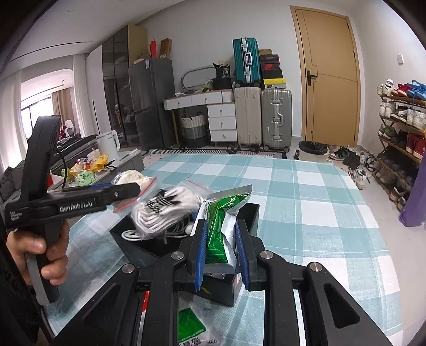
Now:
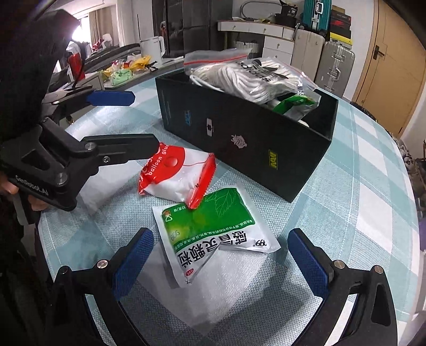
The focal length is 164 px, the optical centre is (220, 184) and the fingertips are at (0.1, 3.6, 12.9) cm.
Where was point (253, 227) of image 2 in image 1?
[205, 332]
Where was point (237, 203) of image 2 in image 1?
[192, 319]
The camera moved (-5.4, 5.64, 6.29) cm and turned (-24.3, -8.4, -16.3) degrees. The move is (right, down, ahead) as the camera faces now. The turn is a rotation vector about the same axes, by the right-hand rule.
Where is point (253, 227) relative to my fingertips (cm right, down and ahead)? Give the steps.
Same point in image 1: (205, 332)
Lens distortion: too large to triangulate
Estimated depth ≈ 11.2 cm
Right of the camera ≈ 2.3 cm
Down from the camera ≈ 3.1 cm
Offset = (right, down, depth) − fingertips = (2.3, 3.1, 11.2) − (0.1, 3.6, 12.9) = (2.2, -0.5, -1.7) cm
Would closing now pinch that exact spot? maybe
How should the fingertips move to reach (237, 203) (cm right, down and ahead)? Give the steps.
Same point in image 1: (192, 319)
Lens distortion: too large to triangulate
Estimated depth ≈ 12.6 cm
Right of the camera = (x − centre x) × depth ÷ focal length = (237 − 220) × 12.6 ÷ 164 = 1.3 cm
Down from the camera = (y − centre y) × depth ÷ focal length = (203 − 184) × 12.6 ÷ 164 = 1.5 cm
Offset = (right, down, depth) − fingertips = (1.3, 1.5, 12.6) − (0.1, 3.6, 12.9) = (1.2, -2.1, -0.3) cm
Would closing now pinch that exact spot? no
